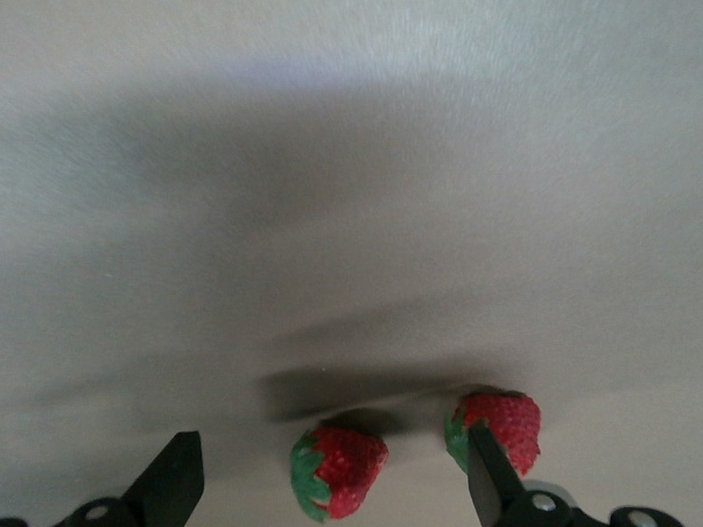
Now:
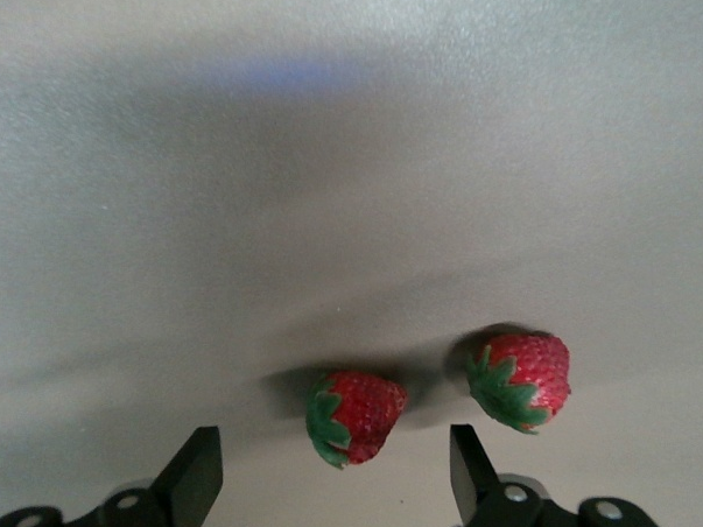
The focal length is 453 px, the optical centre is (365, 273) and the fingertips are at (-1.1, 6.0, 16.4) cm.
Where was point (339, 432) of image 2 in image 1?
[320, 489]
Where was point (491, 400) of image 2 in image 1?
[465, 459]
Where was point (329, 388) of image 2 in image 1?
[312, 446]
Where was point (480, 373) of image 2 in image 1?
[455, 433]
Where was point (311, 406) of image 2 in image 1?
[295, 462]
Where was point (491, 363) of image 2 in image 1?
[465, 423]
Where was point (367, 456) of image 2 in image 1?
[348, 511]
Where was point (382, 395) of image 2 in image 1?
[363, 453]
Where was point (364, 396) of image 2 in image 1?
[344, 455]
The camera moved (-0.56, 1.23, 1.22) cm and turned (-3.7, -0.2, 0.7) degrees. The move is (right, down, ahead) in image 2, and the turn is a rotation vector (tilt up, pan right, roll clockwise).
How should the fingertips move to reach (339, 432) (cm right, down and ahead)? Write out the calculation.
Match in image 1: (320, 489)
Lens distortion: small
Corrected for the turn = (320, 489) rotated by (3.7, 0.2, -0.7) degrees = (325, 455)
Parallax in y = 455 - 432 = 23 px
Pixels from centre = 455 - 273 = 182 px
Depth = (focal length * move down - pixels from centre * move ahead) / parallax = (453 * 1.23 - 182 * 1.22) / 23 = (557.19 - 222.04) / 23 = 335.15 / 23 = 14.6 cm
Right of the camera = (x - centre x) * depth / focal length = (339 - 365) * 14.6 / 453 = -0.8 cm
Down from the camera = (y - centre y) * depth / focal length = (432 - 273) * 14.6 / 453 = 5.1 cm
Offset = (right, down, depth) - fingertips = (-0.8, 5.1, 14.6) - (-1.1, 6.0, 16.4) = (0.3, -0.9, -1.8) cm
Is that point where the fingertips would close? maybe
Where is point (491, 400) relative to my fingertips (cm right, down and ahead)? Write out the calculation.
Match in image 1: (465, 459)
Lens distortion: small
Corrected for the turn = (465, 459) rotated by (3.7, 0.2, -0.7) degrees = (466, 425)
Parallax in x = 466 - 491 = -25 px
Pixels from centre = 466 - 365 = 101 px
Depth = (focal length * move right - pixels from centre * move ahead) / parallax = (453 * (-0.56) - 101 * 1.22) / (-25) = (-253.68 - 123.22) / (-25) = -376.9 / (-25) = 15.1 cm
Right of the camera = (x - centre x) * depth / focal length = (491 - 365) * 15.1 / 453 = 4.2 cm
Down from the camera = (y - centre y) * depth / focal length = (400 - 273) * 15.1 / 453 = 4.2 cm
Offset = (right, down, depth) - fingertips = (4.2, 4.2, 15.1) - (-1.1, 6.0, 16.4) = (5.3, -1.8, -1.3) cm
Is that point where the fingertips would close? no
